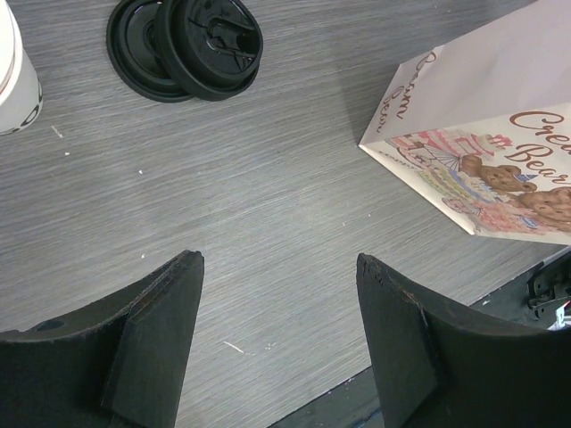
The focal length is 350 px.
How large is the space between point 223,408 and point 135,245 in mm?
185

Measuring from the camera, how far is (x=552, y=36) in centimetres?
22.5

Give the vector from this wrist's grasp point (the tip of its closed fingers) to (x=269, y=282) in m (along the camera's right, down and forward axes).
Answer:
(-0.013, 0.049, 0.205)

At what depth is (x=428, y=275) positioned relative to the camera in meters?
0.438

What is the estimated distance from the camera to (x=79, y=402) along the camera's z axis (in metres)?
0.063

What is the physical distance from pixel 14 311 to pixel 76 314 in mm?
256

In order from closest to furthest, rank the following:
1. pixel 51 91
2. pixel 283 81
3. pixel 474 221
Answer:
pixel 51 91
pixel 283 81
pixel 474 221

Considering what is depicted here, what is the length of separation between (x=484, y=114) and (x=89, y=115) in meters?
0.300

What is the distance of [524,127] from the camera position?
0.229 metres

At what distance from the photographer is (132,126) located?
29.4cm

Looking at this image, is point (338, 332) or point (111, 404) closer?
point (111, 404)

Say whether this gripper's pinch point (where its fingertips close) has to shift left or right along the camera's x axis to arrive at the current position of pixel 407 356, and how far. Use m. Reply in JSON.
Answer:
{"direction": "right", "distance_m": 0.035}

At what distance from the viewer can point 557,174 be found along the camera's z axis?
0.849 ft

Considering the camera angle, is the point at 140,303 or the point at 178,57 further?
the point at 178,57

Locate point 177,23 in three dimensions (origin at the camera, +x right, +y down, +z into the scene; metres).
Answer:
(-0.080, -0.140, 0.253)

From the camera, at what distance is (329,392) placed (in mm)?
393

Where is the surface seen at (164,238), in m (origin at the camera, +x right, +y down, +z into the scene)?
(-0.108, 0.020, 0.311)

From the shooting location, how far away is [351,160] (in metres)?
0.380

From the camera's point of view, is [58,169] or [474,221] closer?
[58,169]

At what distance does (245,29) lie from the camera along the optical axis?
28.6 cm

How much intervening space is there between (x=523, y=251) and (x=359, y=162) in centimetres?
31.3

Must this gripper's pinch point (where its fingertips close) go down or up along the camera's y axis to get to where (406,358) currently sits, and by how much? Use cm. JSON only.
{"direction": "down", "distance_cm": 1.9}

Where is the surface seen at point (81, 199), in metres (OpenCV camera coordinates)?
(-0.167, -0.014, 0.283)

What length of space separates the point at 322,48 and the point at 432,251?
0.273 m

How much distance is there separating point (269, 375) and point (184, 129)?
0.259 m

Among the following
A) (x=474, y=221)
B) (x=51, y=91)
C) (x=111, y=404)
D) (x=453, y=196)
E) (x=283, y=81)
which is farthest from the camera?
(x=474, y=221)

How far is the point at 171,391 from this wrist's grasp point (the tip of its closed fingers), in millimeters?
64
